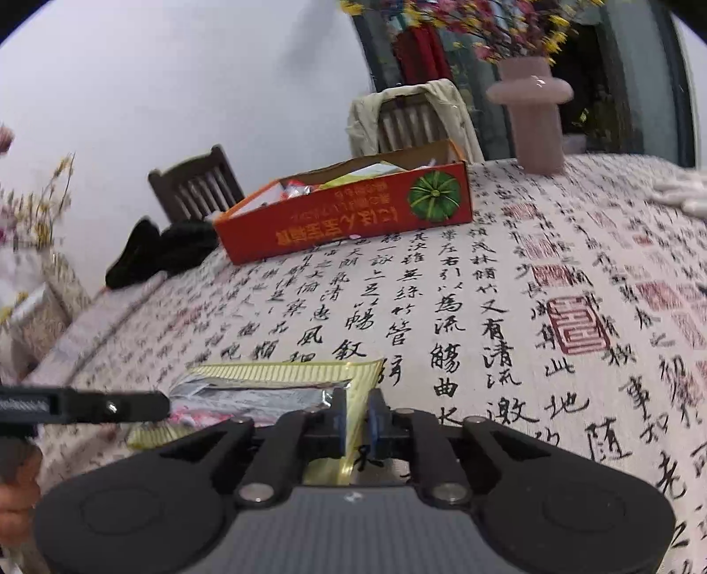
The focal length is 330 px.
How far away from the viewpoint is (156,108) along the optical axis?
2.699 ft

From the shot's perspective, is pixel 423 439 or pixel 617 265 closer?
pixel 423 439

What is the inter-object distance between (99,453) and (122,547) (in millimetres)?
250

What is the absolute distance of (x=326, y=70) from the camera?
4.843 feet

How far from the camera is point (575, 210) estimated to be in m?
0.30

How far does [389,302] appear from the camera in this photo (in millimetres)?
253

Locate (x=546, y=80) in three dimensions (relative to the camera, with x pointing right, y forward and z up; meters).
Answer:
(0.291, 0.335, 0.361)

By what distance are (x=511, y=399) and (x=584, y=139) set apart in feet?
12.74

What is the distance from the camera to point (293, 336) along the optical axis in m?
0.25

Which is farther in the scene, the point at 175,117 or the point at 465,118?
the point at 465,118

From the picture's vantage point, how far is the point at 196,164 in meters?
1.02

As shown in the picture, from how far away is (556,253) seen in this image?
241mm

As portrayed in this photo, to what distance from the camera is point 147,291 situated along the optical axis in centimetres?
46.6

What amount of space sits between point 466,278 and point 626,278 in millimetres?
136

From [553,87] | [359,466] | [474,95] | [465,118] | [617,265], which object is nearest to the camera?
[359,466]

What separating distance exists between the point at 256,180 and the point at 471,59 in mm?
1585

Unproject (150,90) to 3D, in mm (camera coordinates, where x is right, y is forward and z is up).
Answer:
(-721, 777, 806)

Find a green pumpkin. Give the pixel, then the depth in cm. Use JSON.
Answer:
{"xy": [435, 196], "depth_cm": 32.5}
